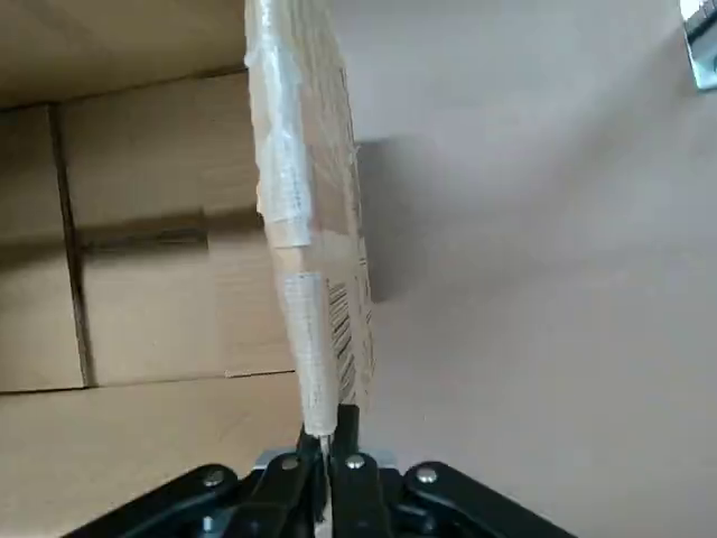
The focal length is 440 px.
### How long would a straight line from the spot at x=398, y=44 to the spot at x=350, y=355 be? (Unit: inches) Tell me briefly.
Around 13.2 in.

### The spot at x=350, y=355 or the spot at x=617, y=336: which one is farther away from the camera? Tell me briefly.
The spot at x=617, y=336 is the farther one.

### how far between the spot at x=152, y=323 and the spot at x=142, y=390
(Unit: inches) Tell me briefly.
Estimated: 2.1 in.

